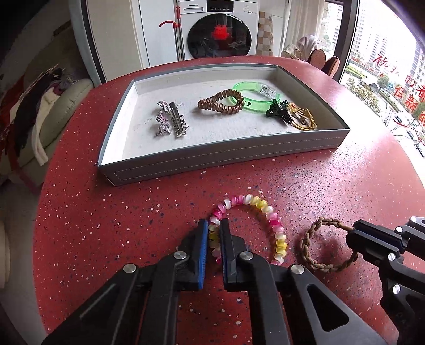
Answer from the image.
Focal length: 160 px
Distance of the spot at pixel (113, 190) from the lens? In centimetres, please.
15.0 cm.

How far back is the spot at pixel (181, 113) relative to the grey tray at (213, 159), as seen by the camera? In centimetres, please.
5.9 cm.

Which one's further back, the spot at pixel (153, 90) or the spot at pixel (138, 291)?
The spot at pixel (153, 90).

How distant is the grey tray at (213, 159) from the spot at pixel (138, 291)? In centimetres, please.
12.0 cm.

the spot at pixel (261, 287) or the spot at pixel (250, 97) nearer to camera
The spot at pixel (261, 287).

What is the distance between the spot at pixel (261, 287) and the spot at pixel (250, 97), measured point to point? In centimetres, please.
24.9 cm.

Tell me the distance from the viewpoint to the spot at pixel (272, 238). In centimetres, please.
12.2 cm.

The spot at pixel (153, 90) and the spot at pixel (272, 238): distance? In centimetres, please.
30.0 cm.

